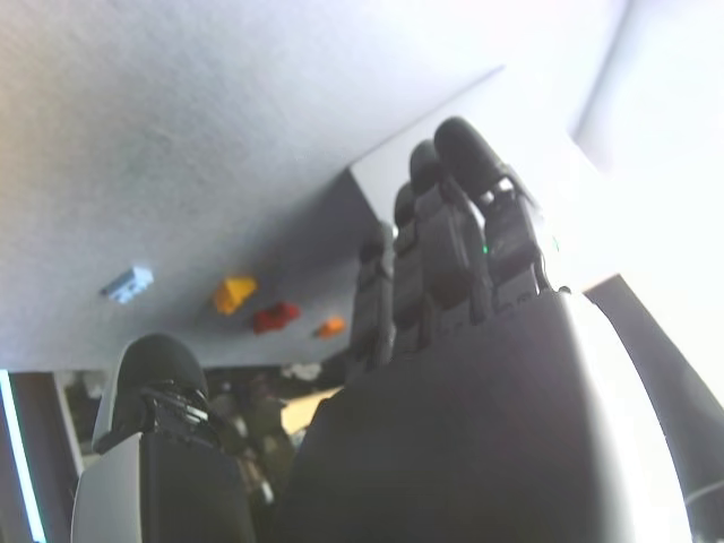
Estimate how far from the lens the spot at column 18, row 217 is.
19.6 centimetres
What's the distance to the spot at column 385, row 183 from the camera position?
27.9 centimetres
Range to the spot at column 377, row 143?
28.3 centimetres
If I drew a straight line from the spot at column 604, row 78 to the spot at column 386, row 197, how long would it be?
26.7 centimetres
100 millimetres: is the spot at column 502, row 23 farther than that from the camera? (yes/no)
yes
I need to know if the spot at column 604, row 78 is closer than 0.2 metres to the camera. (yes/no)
no
